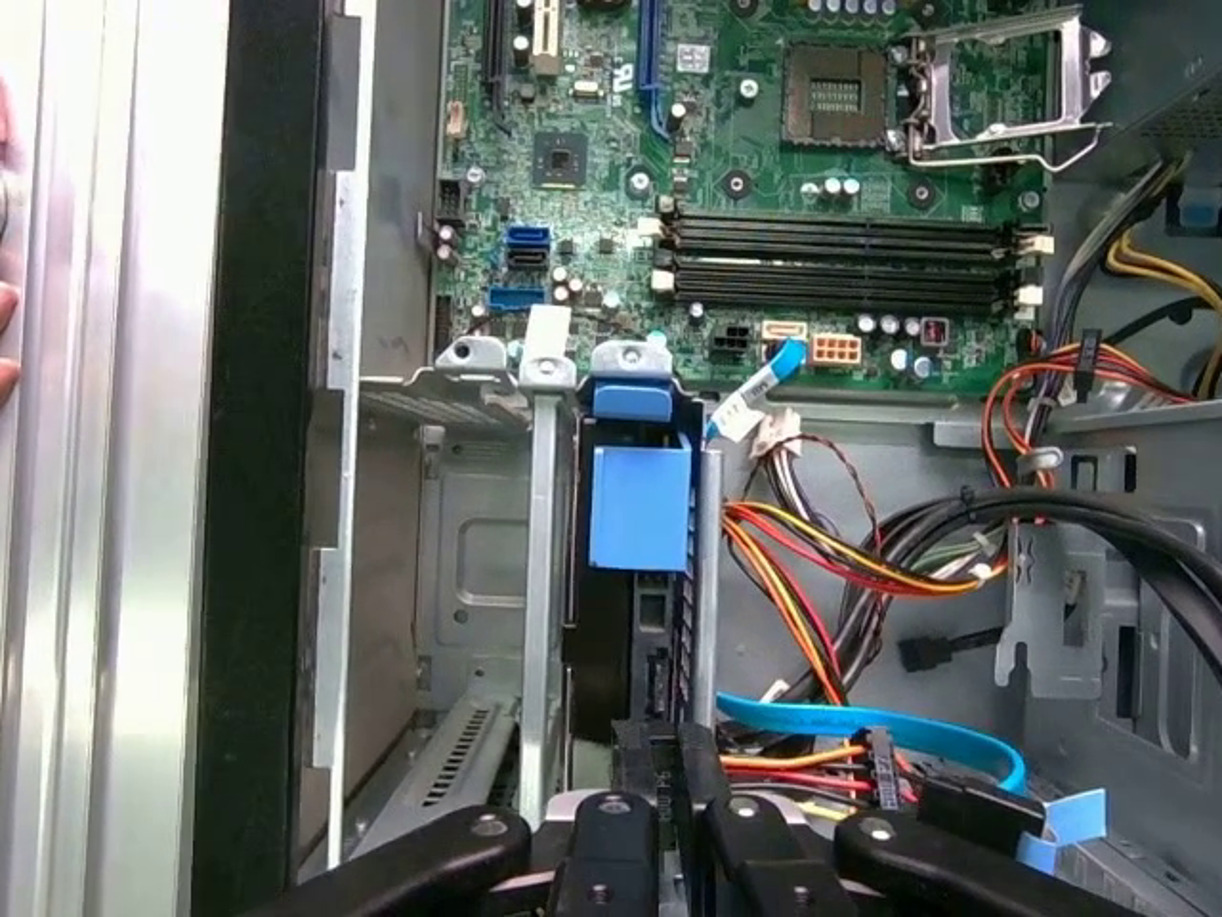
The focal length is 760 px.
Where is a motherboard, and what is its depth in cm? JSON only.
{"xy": [680, 170], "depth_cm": 30.3}
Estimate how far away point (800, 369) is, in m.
0.30
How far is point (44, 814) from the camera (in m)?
0.32
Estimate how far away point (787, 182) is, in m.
0.30
